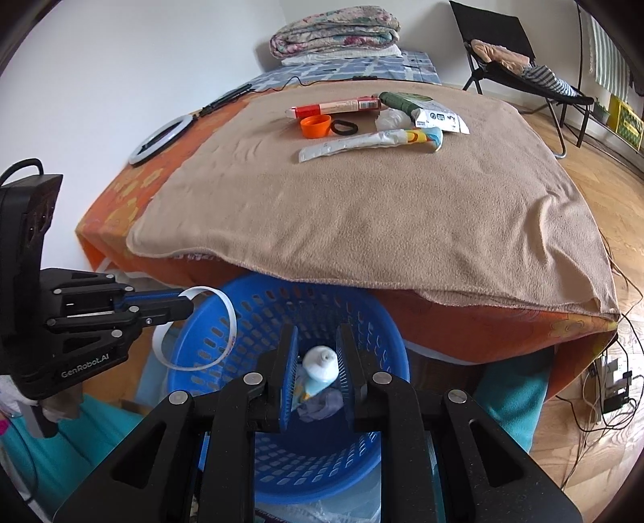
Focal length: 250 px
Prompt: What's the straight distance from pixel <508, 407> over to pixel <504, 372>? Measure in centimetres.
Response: Approximately 5.7 cm

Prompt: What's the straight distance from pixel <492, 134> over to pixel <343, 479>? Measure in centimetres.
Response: Approximately 48.3 cm

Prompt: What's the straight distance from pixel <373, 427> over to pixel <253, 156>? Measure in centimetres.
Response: Approximately 35.4 cm

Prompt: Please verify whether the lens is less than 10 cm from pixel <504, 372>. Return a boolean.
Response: False

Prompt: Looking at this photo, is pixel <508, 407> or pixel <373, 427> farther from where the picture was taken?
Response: Pixel <508, 407>

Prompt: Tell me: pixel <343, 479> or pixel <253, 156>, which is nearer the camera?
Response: Pixel <343, 479>

